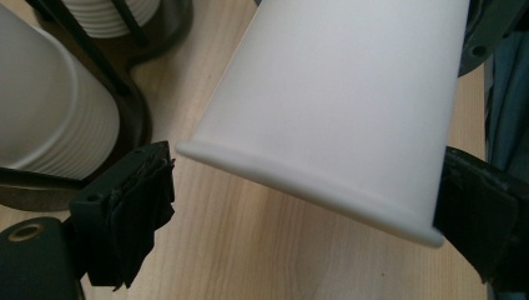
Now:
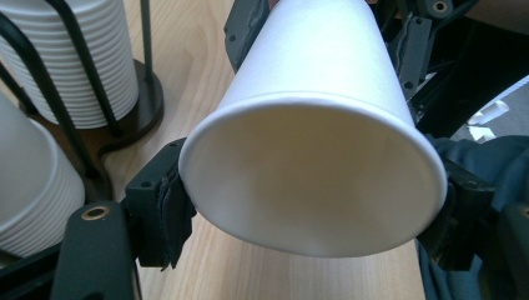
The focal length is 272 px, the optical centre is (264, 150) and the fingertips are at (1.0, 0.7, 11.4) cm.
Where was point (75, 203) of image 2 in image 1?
[109, 125]
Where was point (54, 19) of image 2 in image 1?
out of view
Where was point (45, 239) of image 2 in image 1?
[87, 161]
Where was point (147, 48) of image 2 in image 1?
out of view
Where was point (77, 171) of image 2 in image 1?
[106, 88]
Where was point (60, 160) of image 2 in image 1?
[82, 79]
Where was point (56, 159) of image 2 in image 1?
[77, 78]
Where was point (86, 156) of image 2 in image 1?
[112, 72]
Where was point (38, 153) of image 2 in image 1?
[53, 72]
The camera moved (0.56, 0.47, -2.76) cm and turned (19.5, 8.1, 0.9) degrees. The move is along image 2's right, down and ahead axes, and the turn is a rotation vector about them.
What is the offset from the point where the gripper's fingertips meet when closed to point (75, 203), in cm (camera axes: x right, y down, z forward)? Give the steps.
Match in image 1: (109, 125)
Lens distortion: small
Corrected for the turn = (109, 125) rotated by (-19.5, -8.1, -0.9) degrees = (47, 225)
Shift in x = 47 - 75 = -28 px
Pixels from centre = 47 - 264 = -217 px
Depth = (focal length * move right - pixels from centre * move ahead) / shift = (272 * 0.56 - (-217) * (-2.76)) / (-28) = (152.32 - 598.92) / (-28) = -446.6 / (-28) = 16.0 cm
Right of the camera ≈ -11.3 cm
Down from the camera ≈ 3.1 cm
Offset = (right, down, depth) - fingertips = (-11.3, 3.1, 16.0) - (1.0, 0.7, 11.4) = (-12.3, 2.4, 4.6) cm
Between the fingers? no
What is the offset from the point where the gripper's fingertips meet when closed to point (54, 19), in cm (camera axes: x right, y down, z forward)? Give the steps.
Match in image 1: out of view, so can't triangulate
Depth by eye ≈ 13.8 cm
Right of the camera ≈ -10.8 cm
Down from the camera ≈ -6.7 cm
Offset = (right, down, depth) - fingertips = (-10.8, -6.7, 13.8) - (1.0, 0.7, 11.4) = (-11.8, -7.4, 2.4) cm
Between the fingers? no
